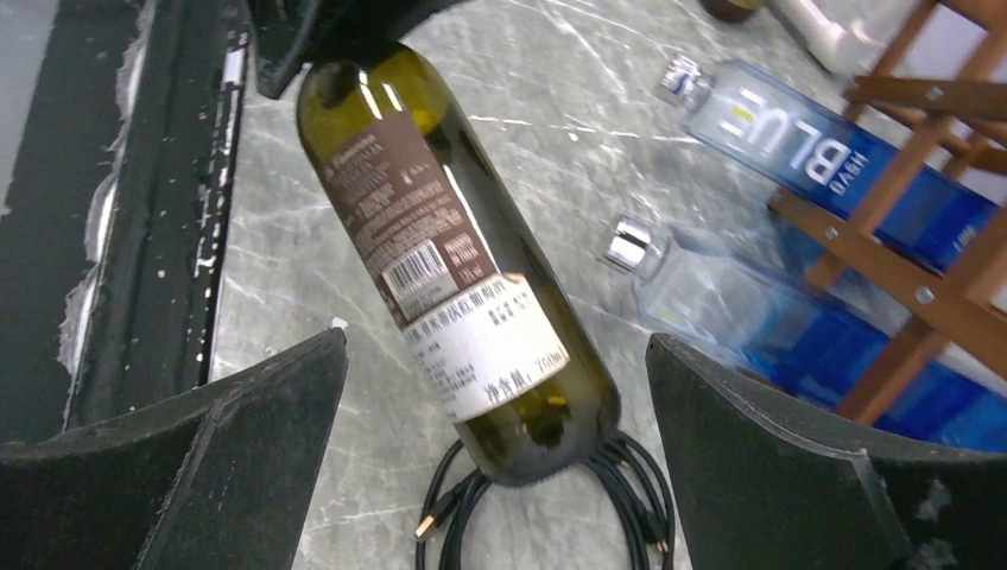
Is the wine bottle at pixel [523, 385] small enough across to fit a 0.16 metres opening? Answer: yes
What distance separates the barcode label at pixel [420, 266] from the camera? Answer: Looks like 0.207 metres.
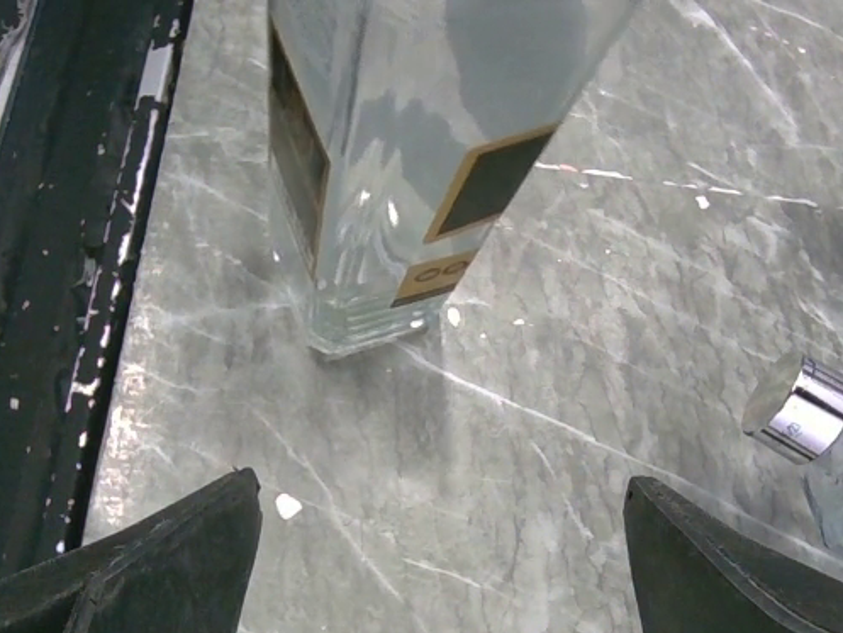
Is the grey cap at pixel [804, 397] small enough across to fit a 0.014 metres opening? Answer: no
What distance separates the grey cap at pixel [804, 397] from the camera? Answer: Looks like 0.239 metres.
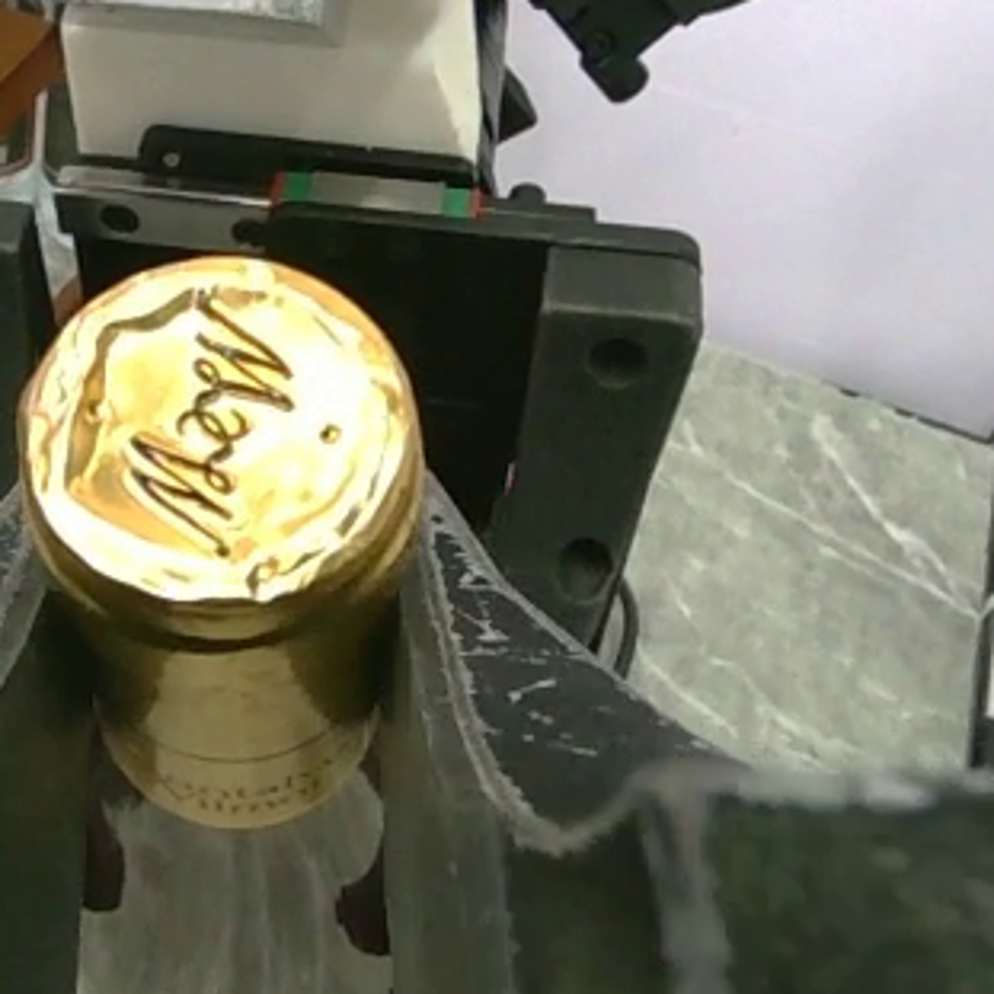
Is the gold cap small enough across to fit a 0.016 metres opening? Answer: no
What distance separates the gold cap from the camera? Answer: Looks like 0.097 metres.
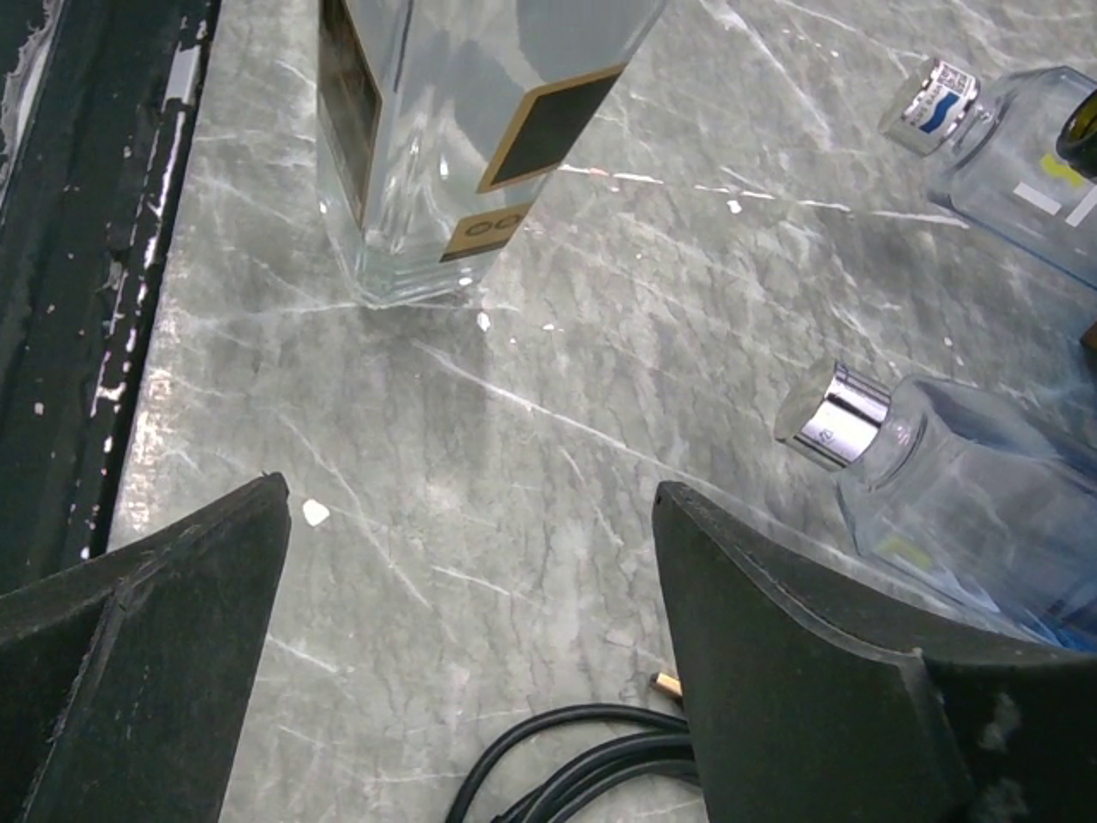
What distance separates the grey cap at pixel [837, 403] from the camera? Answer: Looks like 0.239 metres.
